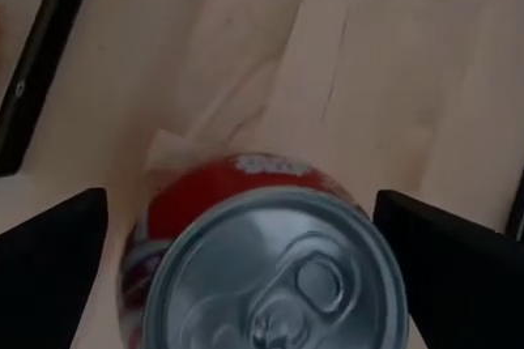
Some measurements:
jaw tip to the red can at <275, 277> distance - 0.023 m.
